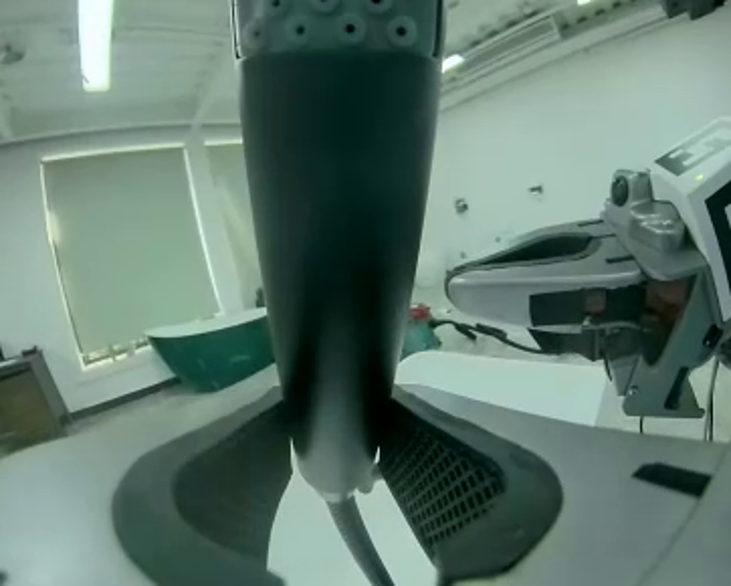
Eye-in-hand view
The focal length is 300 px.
> Work out how far the spot at pixel (51,154) is from the camera's viewpoint.
About 1.85 meters from the camera.
> Tell me by how much the spot at pixel (447,116) is farther from the camera than the spot at pixel (552,403).
3.00 meters, approximately.
> What's the depth of the spot at pixel (128,225) in this frame?
The camera is 2.54 meters from the spot at pixel (128,225).
> Say the depth of the spot at pixel (136,182).
I'd estimate 2.55 meters.
> The spot at pixel (160,108) is less than 1 meter from camera, true? True or false?
False
> How far off is the spot at pixel (435,356) from whoever took this picture?
About 1.32 meters.
> Give me the direct distance from the spot at pixel (136,182) to the spot at pixel (552,403).
I get 3.75 meters.
